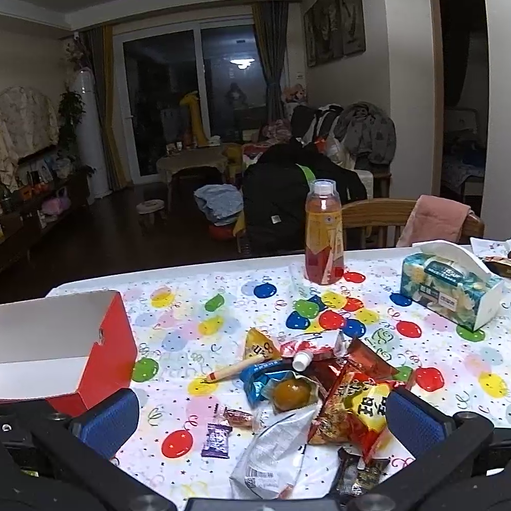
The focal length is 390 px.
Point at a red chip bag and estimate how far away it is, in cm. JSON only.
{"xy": [357, 401], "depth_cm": 36.2}
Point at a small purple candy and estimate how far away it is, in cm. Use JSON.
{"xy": [215, 440], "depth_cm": 40.2}
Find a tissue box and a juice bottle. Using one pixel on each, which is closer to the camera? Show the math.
Tissue box: at (448, 284), depth: about 53.9 cm
Juice bottle: at (324, 240), depth: about 65.1 cm
Compare the depths: 53.9 < 65.1
Closer: tissue box
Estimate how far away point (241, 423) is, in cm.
42.1
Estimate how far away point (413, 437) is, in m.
0.105
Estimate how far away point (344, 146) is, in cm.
209.6
